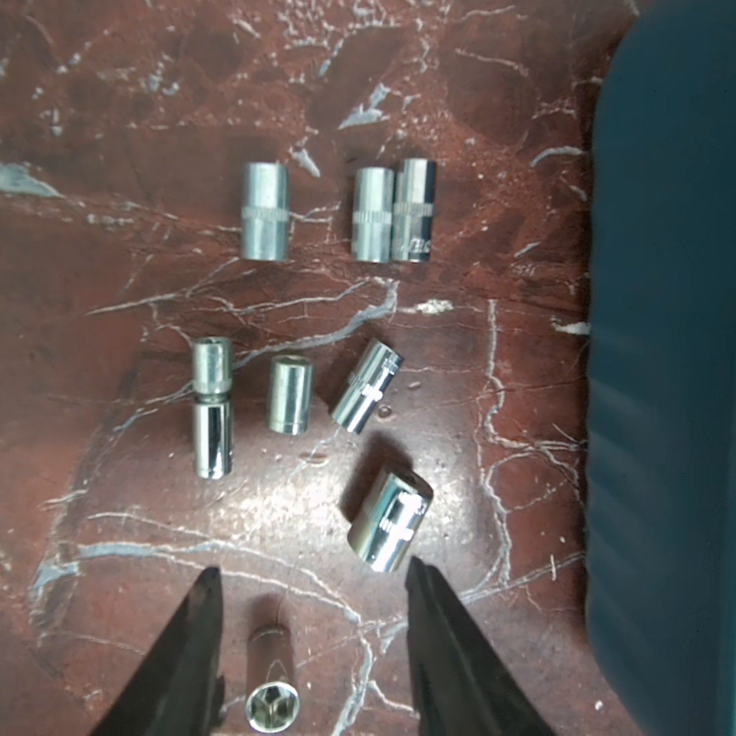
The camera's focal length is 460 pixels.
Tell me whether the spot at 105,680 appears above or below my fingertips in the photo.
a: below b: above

a

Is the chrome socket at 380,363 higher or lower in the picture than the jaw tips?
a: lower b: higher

b

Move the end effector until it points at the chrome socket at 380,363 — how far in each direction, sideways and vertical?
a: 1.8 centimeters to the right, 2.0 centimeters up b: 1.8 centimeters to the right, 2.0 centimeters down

a

